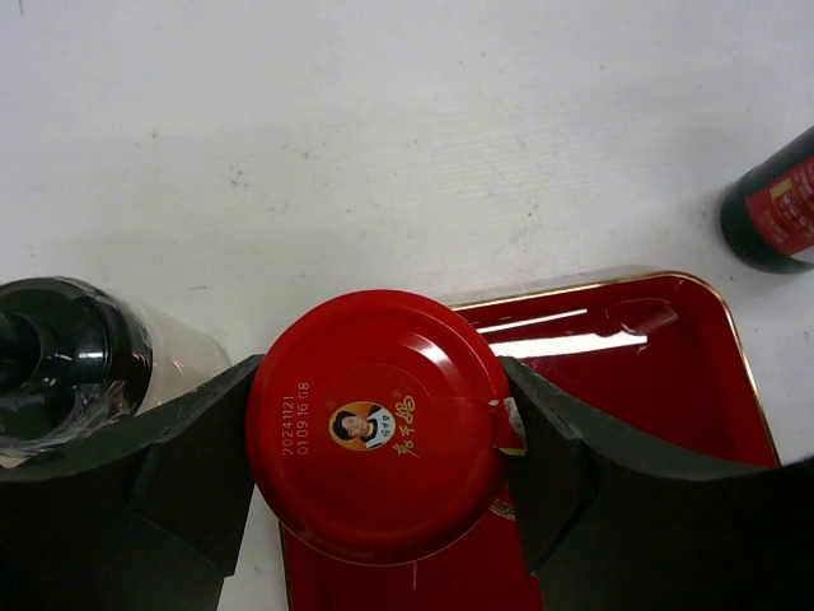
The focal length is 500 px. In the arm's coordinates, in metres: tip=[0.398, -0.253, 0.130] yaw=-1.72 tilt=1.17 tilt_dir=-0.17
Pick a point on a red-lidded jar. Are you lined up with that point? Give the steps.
Red-lidded jar: pixel (379, 393)
Going straight down, the gripper lands at: (381, 367)
Error right in the image ≈ -0.001 m
Error up in the image ≈ -0.012 m
Image right, in the arm's axes = (cos(yaw), sin(yaw)) = (cos(-1.72), sin(-1.72)) = (-0.149, -0.989)
Image up, in the arm's axes = (-sin(yaw), cos(yaw)) = (0.989, -0.149)
Move = error right × image right + error up × image up = -0.001 × (-0.149, -0.989) + (-0.012) × (0.989, -0.149) = (-0.012, 0.003) m
Goal = tip + move = (0.398, -0.253) + (-0.012, 0.003) = (0.386, -0.250) m
Length of the move = √((-0.012)² + 0.003²) = 0.012 m
Lined up (within 0.02 m)? 0.012 < 0.02, so yes
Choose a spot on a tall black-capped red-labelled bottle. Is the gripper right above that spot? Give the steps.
Tall black-capped red-labelled bottle: pixel (767, 209)
Going straight down, the gripper lands at: (381, 367)
Error right in the image ≈ 0.196 m
Error up in the image ≈ 0.093 m
Image right, in the arm's axes = (cos(yaw), sin(yaw)) = (cos(-1.72), sin(-1.72)) = (-0.149, -0.989)
Image up, in the arm's axes = (-sin(yaw), cos(yaw)) = (0.989, -0.149)
Move = error right × image right + error up × image up = 0.196 × (-0.149, -0.989) + 0.093 × (0.989, -0.149) = (0.063, -0.208) m
Goal = tip + move = (0.398, -0.253) + (0.063, -0.208) = (0.461, -0.461) m
Length of the move = √(0.063² + (-0.208)²) = 0.217 m
Lined up (within 0.02 m)? 0.217 ≥ 0.02, so no
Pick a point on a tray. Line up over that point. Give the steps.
Tray: pixel (645, 346)
Going straight down, the gripper lands at: (381, 367)
Error right in the image ≈ 0.143 m
Error up in the image ≈ 0.031 m
Image right, in the arm's axes = (cos(yaw), sin(yaw)) = (cos(-1.72), sin(-1.72)) = (-0.149, -0.989)
Image up, in the arm's axes = (-sin(yaw), cos(yaw)) = (0.989, -0.149)
Move = error right × image right + error up × image up = 0.143 × (-0.149, -0.989) + 0.031 × (0.989, -0.149) = (0.009, -0.146) m
Goal = tip + move = (0.398, -0.253) + (0.009, -0.146) = (0.407, -0.399) m
Length of the move = √(0.009² + (-0.146)²) = 0.146 m
Lined up before the move (within 0.02 m)? 0.146 ≥ 0.02, so no
